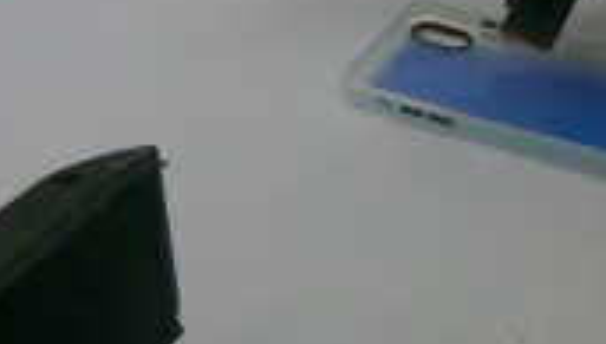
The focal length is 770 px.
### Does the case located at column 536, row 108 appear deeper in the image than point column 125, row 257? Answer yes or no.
yes

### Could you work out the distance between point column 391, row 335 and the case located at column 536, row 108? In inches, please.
approx. 4.9 in

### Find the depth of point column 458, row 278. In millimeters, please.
approx. 248 mm

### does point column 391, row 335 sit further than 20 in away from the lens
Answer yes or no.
no

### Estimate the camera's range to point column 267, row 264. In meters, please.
approx. 0.264 m

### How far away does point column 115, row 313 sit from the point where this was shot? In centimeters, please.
approx. 8.5 cm

